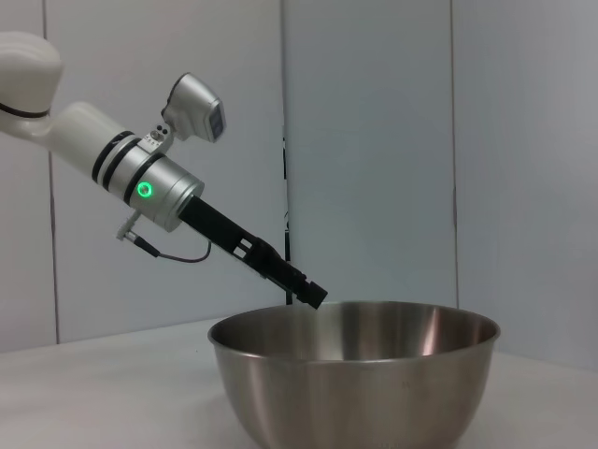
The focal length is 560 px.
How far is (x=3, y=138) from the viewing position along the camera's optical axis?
0.789 meters

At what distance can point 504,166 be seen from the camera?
2.255 feet

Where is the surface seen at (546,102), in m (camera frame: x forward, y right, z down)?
(0.640, 0.270, -0.138)

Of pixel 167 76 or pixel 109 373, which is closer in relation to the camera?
pixel 109 373

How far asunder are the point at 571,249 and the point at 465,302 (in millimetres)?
165

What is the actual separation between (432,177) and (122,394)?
1.566ft

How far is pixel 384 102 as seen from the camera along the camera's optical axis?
85.6cm

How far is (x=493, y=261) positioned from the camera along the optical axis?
70.5 centimetres

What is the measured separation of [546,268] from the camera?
646 millimetres

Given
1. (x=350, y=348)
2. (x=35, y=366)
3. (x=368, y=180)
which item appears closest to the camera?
(x=350, y=348)

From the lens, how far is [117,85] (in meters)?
0.880

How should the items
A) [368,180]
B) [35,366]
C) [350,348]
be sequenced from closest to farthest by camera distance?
[350,348]
[35,366]
[368,180]

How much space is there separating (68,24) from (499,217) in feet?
2.182

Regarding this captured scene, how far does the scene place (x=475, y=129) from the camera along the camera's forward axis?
0.722m

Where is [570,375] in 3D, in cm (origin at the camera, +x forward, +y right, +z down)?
(60.0, 27.8, 15.7)

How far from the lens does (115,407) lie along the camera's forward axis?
0.542 metres

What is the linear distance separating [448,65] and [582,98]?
0.197m

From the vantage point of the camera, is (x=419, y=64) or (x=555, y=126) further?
(x=419, y=64)

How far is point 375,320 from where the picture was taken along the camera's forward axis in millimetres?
538

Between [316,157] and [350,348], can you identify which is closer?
[350,348]

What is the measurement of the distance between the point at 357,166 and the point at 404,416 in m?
0.604

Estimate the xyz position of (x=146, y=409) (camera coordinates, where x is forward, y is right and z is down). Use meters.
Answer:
(0.534, -0.149, 0.172)

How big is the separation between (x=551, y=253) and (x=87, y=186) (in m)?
0.647
